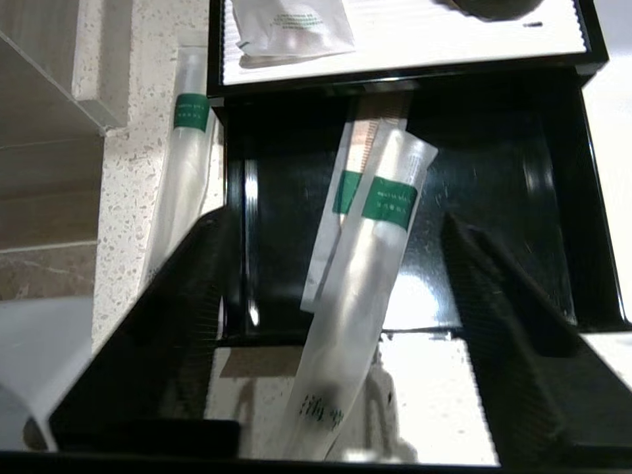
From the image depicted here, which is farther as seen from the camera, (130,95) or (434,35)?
(130,95)

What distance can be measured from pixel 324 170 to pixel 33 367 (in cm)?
46.2

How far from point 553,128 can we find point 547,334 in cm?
21.7

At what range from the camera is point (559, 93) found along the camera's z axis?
10.00 inches

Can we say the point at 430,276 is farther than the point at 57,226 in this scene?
No

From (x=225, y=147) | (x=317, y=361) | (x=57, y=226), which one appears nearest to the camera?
(x=317, y=361)

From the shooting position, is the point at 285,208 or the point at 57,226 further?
the point at 57,226

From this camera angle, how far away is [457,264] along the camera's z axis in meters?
0.118

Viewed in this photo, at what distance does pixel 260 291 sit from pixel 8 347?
0.439 meters

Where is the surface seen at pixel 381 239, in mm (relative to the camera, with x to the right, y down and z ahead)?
(35, 1, 233)

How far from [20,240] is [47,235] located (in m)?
0.044

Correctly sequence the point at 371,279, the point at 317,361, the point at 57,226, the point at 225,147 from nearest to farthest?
the point at 317,361 → the point at 371,279 → the point at 225,147 → the point at 57,226

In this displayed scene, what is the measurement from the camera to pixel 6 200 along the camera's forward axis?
420 mm

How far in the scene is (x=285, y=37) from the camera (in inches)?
9.16

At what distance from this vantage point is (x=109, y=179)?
1.002ft

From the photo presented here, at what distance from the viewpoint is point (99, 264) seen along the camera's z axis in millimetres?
286

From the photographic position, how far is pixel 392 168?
0.842ft

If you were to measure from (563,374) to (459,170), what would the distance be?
0.693ft

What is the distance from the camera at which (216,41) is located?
0.821 feet

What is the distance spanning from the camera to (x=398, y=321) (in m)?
0.258

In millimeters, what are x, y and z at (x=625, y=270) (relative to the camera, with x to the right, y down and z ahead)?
(288, 32, 402)

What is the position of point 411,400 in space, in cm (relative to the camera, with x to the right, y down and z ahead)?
(5.6, 9.7, 25.2)

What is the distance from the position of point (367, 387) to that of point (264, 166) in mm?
155
